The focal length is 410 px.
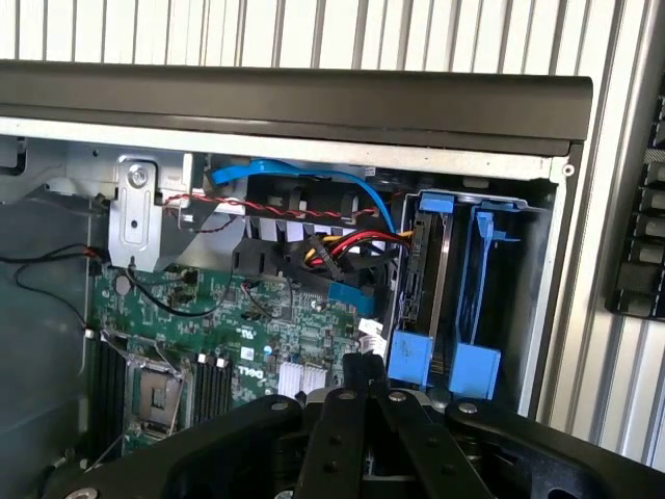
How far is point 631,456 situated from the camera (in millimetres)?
340

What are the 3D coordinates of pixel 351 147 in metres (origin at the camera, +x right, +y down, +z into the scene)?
(0.010, -0.053, 0.202)

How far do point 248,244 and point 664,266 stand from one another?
305mm

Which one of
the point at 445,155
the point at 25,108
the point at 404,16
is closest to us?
the point at 445,155

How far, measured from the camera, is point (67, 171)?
33.7 centimetres

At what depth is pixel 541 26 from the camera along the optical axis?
33.1 centimetres

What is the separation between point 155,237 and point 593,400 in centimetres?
38.6

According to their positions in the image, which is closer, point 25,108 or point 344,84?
point 344,84

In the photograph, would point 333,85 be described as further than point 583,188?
No

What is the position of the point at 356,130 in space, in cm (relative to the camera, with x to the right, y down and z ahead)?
(1.2, -6.1, 20.1)

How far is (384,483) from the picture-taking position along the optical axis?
0.253 feet

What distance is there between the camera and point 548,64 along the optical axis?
0.33 metres

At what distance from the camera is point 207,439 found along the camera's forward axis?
0.09 metres

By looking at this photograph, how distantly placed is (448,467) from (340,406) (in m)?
0.03

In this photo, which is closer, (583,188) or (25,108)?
(25,108)

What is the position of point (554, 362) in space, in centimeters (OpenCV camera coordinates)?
(18.9, 9.2, 34.5)

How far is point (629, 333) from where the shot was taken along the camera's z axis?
0.33 metres

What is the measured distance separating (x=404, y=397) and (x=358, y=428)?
2.5cm

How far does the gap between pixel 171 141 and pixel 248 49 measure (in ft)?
0.71

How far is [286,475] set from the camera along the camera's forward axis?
101 mm

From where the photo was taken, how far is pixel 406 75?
197mm

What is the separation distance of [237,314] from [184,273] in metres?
0.06

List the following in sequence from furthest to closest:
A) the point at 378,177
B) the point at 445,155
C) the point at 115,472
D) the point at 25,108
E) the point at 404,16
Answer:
the point at 404,16, the point at 25,108, the point at 378,177, the point at 445,155, the point at 115,472
